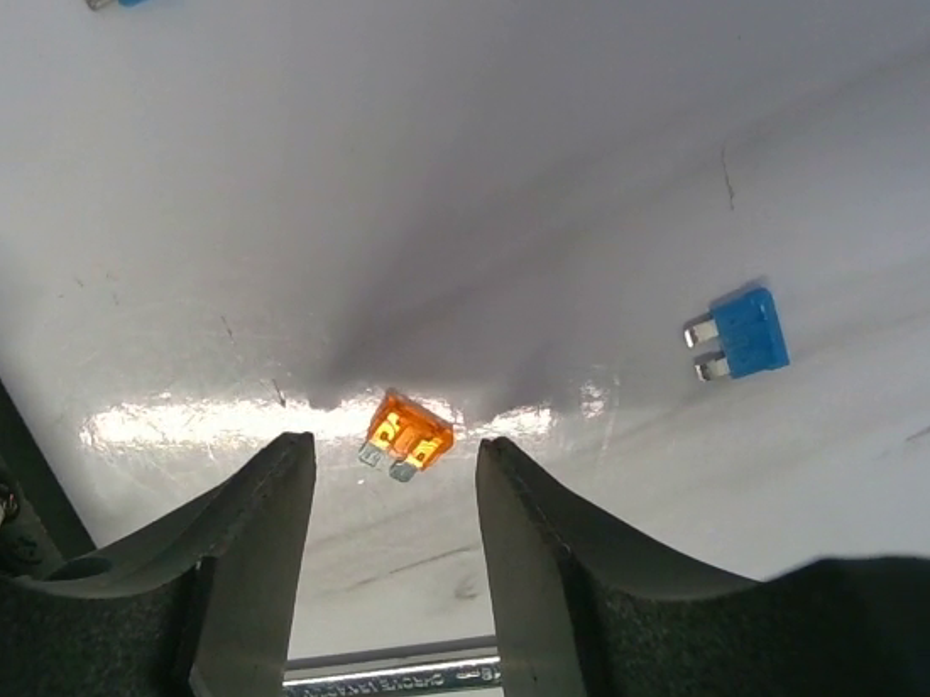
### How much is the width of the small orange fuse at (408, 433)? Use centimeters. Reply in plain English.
The true width of the small orange fuse at (408, 433) is 1.9 cm.

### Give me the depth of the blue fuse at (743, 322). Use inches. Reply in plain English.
From the lens, the blue fuse at (743, 322) is about 5.6 in away.

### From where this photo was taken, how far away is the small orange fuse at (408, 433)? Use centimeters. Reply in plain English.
The small orange fuse at (408, 433) lies at roughly 16.1 cm from the camera.

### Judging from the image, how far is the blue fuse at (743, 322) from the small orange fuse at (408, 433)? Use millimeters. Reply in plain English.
The distance separating the blue fuse at (743, 322) and the small orange fuse at (408, 433) is roughly 79 mm.

